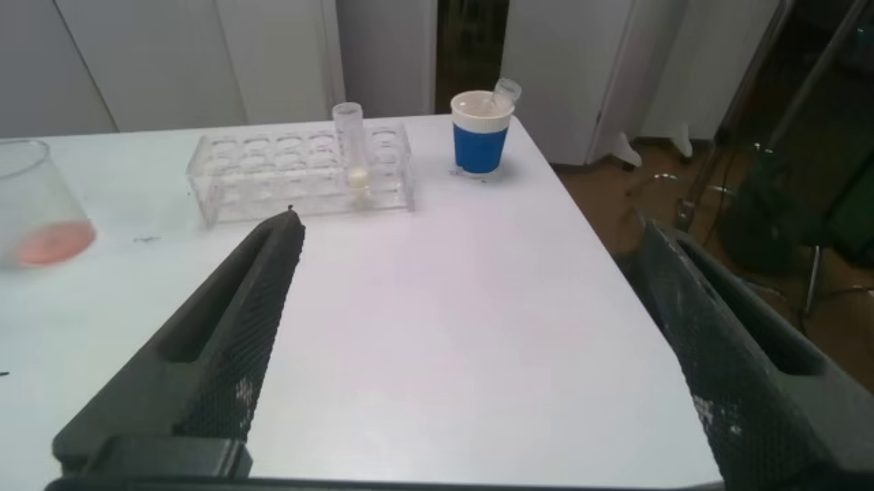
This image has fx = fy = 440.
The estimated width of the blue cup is 7 cm.
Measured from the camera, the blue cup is 55 cm away.
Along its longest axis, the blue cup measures 10 cm.
